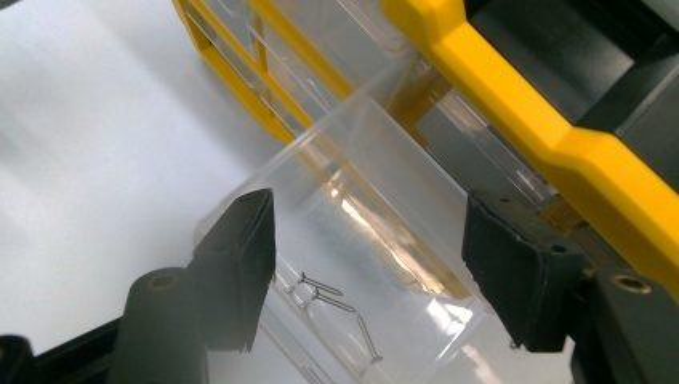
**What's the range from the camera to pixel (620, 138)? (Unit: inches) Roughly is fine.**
4

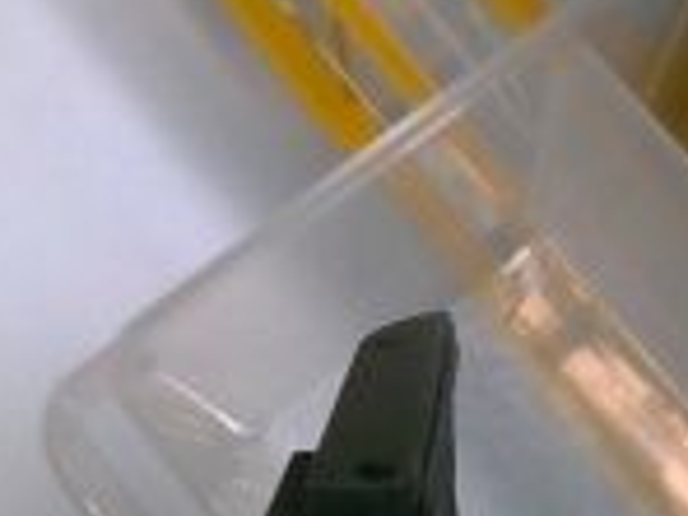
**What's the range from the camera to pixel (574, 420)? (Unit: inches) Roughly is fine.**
15

